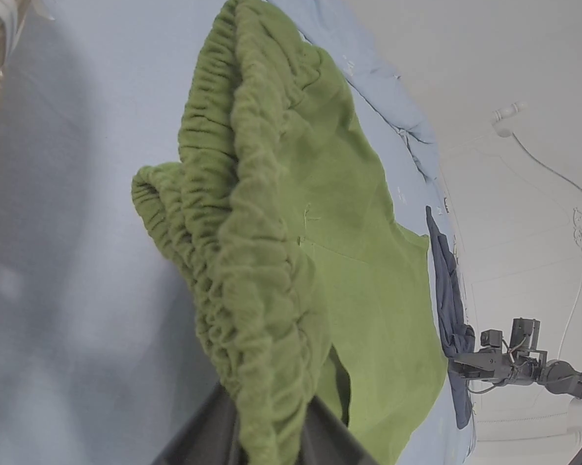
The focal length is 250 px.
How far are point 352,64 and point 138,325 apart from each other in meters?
0.592

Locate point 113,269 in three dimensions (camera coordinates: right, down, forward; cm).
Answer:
(-7.5, 1.5, 9.2)

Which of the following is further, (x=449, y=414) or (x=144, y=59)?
(x=449, y=414)

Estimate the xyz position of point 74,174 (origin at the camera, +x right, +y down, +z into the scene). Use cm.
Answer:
(-9.5, -2.7, 8.8)

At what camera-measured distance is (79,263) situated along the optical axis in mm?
81

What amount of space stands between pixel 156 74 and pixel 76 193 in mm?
101

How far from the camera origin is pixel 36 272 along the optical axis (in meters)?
0.067

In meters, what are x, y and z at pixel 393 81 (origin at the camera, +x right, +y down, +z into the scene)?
(0.288, -0.415, 0.621)

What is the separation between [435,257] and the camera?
601mm

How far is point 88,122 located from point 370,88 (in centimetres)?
59.6

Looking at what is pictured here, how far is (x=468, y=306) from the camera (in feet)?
2.933

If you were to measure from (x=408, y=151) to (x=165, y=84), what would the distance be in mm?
809

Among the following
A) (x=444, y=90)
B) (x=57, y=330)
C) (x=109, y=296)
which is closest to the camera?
(x=57, y=330)

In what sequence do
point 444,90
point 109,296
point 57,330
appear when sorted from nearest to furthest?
point 57,330 → point 109,296 → point 444,90

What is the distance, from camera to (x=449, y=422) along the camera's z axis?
449 millimetres

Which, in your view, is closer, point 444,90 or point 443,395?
point 443,395

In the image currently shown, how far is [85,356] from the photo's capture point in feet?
0.237

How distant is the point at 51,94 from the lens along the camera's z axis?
8.3 cm

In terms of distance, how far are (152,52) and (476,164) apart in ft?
4.497

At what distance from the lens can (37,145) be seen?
7.6 centimetres

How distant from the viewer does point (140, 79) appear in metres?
0.126

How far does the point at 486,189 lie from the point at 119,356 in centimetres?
134.7

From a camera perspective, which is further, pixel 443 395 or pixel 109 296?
pixel 443 395
